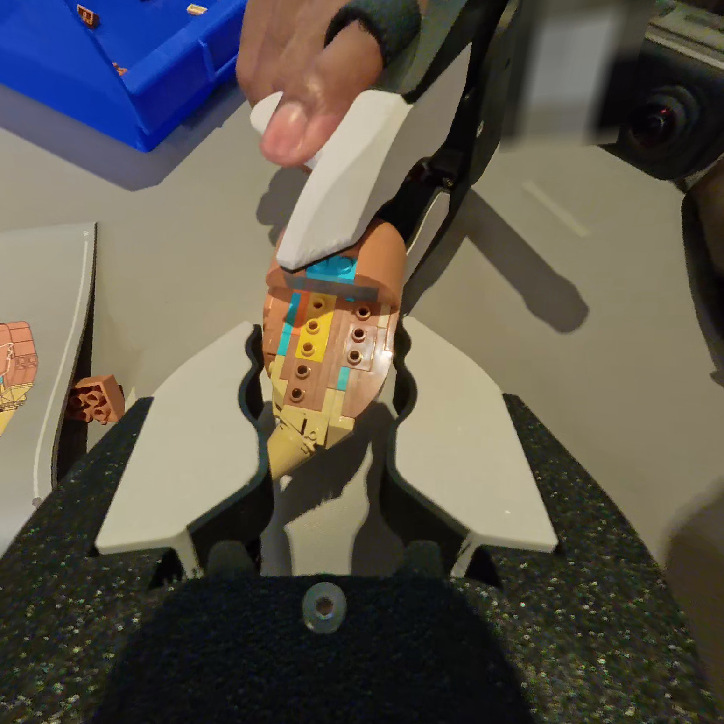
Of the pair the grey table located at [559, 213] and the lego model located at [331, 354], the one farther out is the grey table.
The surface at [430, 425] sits 8.6cm from the camera.
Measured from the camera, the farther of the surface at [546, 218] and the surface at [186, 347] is the surface at [546, 218].
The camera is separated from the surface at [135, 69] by 19.3cm.
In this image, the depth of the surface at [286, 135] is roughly 10.6cm.
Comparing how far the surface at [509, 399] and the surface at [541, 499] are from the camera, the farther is the surface at [509, 399].
